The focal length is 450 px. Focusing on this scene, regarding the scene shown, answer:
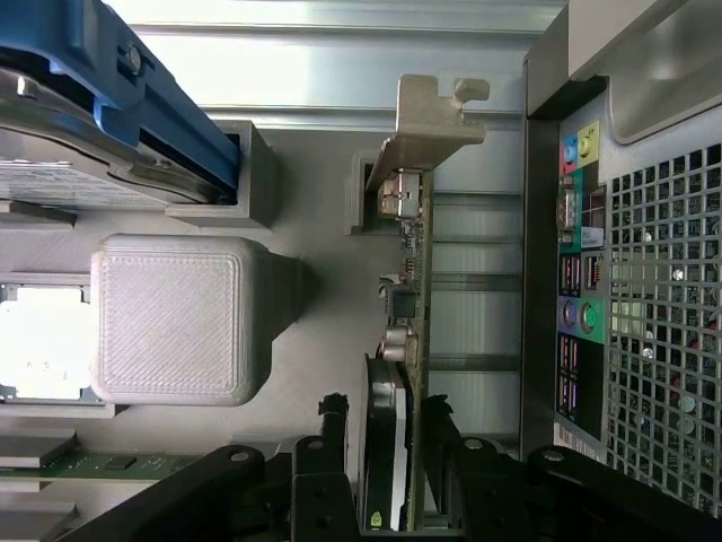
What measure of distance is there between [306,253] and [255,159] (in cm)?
5.2

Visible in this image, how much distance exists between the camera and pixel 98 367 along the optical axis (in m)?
0.07

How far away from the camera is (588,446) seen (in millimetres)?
176

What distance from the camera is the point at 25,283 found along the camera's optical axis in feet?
0.65

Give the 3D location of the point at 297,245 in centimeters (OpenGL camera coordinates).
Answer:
(-3.0, 1.5, -21.3)

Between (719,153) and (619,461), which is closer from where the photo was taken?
(719,153)

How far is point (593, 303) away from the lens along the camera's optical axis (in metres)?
0.17

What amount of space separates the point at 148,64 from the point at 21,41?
0.04m

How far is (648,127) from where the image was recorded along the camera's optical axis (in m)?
0.14

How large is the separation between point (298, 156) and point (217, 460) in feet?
0.50

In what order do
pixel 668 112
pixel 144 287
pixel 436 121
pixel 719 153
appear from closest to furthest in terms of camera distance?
pixel 144 287 < pixel 436 121 < pixel 719 153 < pixel 668 112

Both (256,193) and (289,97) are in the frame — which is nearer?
(256,193)

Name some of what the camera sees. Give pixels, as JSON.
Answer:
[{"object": "card", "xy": [408, 260]}]

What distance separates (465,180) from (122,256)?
0.18m

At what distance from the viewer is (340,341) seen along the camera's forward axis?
215 mm

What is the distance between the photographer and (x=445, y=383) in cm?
22.2

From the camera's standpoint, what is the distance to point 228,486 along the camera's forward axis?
89 millimetres

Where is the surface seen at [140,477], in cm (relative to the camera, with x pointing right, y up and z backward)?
(-9.5, -8.7, -19.0)
